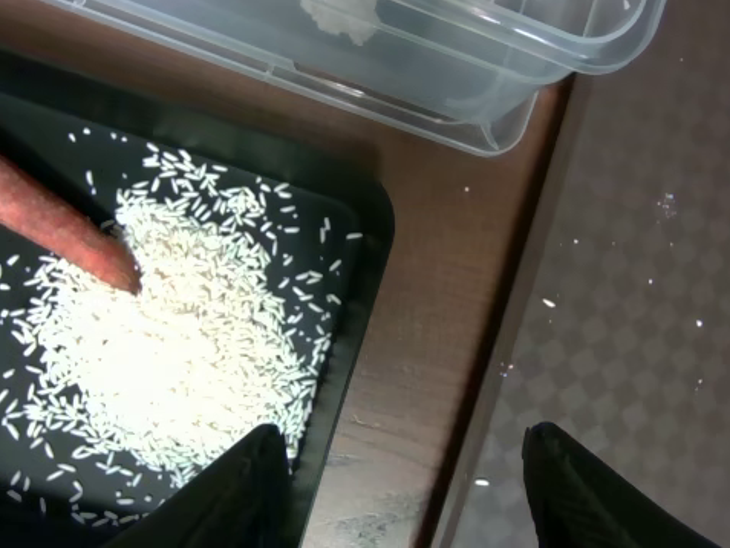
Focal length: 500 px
Is the shallow black rectangular tray @ [42, 103] rightward of where the gripper currently is? Answer yes or no.
Answer: no
I need the approach-axis distance from the fingertips to the shallow black rectangular tray @ [42, 103]. Measure in centimeters.
Answer: 14.9 cm
In this wrist-cam shot, should you move up or down to point straight at the shallow black rectangular tray @ [42, 103]?
Answer: up
